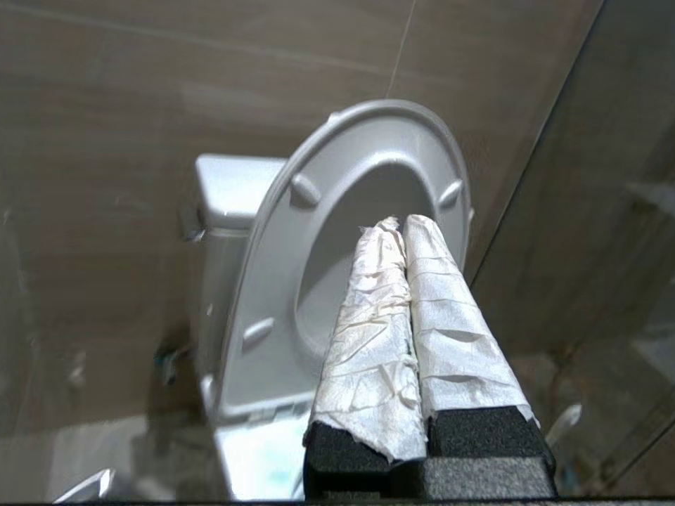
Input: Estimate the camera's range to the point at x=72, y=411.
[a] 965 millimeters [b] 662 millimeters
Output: a
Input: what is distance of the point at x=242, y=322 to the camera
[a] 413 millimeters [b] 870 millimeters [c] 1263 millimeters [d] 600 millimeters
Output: d
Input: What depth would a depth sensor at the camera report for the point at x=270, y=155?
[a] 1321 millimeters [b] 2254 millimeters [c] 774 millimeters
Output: c
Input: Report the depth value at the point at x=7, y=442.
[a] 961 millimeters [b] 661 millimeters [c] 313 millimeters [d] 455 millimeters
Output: b
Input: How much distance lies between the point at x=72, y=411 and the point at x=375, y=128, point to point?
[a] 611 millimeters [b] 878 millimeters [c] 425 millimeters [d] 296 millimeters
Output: b
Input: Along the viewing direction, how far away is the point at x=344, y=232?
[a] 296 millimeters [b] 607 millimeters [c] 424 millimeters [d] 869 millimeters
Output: b
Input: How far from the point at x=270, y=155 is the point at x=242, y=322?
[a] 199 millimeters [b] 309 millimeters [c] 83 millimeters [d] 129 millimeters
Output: b
